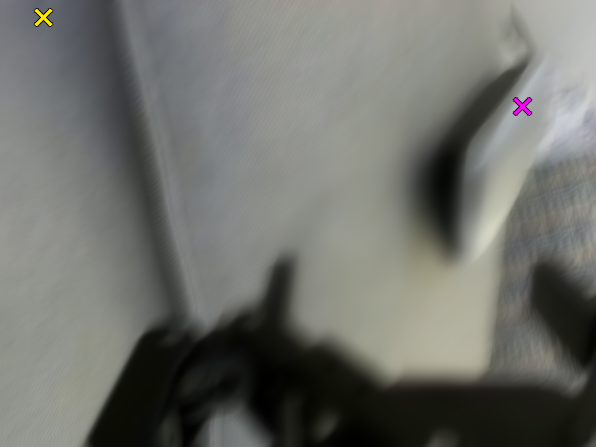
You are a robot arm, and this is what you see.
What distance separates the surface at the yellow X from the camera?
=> about 20.4 cm
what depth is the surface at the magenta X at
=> about 24.0 cm
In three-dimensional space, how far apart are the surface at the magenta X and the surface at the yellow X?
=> about 23.5 cm
